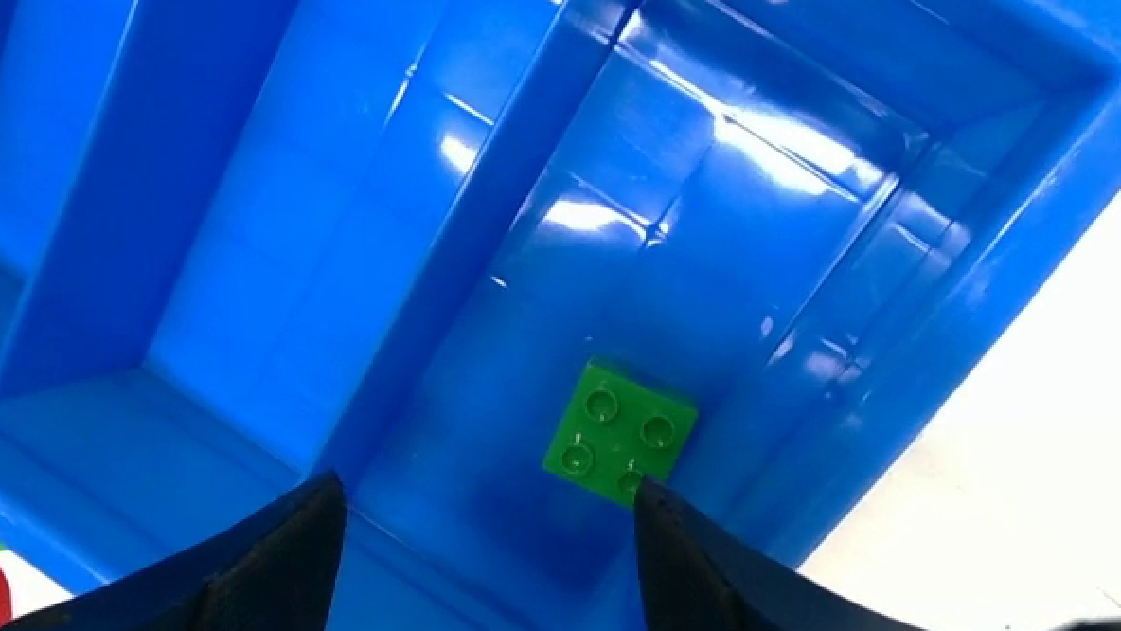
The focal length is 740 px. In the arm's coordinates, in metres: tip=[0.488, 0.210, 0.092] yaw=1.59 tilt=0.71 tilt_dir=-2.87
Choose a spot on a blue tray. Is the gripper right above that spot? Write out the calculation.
Blue tray: pixel (279, 213)
Where the gripper would land: (546, 420)
Gap right in the picture ≈ -0.081 m
Gap up in the picture ≈ 0.059 m
Picture right, in the arm's axes = (cos(yaw), sin(yaw)) = (cos(1.59), sin(1.59)) = (-0.019, 1.000)
Picture up, in the arm's axes = (-sin(yaw), cos(yaw)) = (-1.000, -0.019)
Move = gap right * picture right + gap up * picture up = -0.081 * (-0.019, 1.000) + 0.059 * (-1.000, -0.019) = (-0.057, -0.082) m
New position = tip + move = (0.488, 0.210) + (-0.057, -0.082) = (0.431, 0.128) m
Length of the move = sqrt((-0.057)^2 + (-0.082)^2) = 0.100 m
Lined up (within 0.02 m)? 0.100 >= 0.02, so no
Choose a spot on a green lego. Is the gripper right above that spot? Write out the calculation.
Green lego: pixel (623, 431)
Where the gripper would land: (546, 420)
Gap right in the picture ≈ 0.024 m
Gap up in the picture ≈ 0.002 m
Picture right, in the arm's axes = (cos(yaw), sin(yaw)) = (cos(1.59), sin(1.59)) = (-0.019, 1.000)
Picture up, in the arm's axes = (-sin(yaw), cos(yaw)) = (-1.000, -0.019)
Move = gap right * picture right + gap up * picture up = 0.024 * (-0.019, 1.000) + 0.002 * (-1.000, -0.019) = (-0.002, 0.024) m
New position = tip + move = (0.488, 0.210) + (-0.002, 0.024) = (0.486, 0.234) m
Length of the move = sqrt((-0.002)^2 + 0.024^2) = 0.024 m
Lined up (within 0.02 m)? 0.024 >= 0.02, so no
